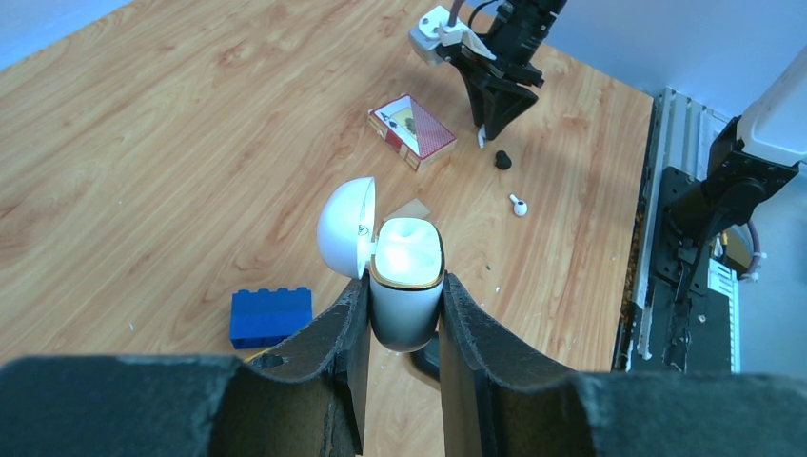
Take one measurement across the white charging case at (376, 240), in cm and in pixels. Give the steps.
Physical size ~ 5.0 cm
Opposite edges: (340, 187), (435, 325)
Apparent size = sqrt((435 - 340)**2 + (325 - 187)**2) = 168 px
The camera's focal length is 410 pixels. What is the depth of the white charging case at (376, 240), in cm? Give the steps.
Depth = focal length * physical size / apparent size = 410 * 5.0 / 168 = 12.2 cm
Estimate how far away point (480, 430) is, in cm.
6.4
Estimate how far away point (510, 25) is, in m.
0.421
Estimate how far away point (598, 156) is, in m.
0.581
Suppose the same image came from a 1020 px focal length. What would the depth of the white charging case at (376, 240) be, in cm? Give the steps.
Depth = focal length * physical size / apparent size = 1020 * 5.0 / 168 = 30.4 cm
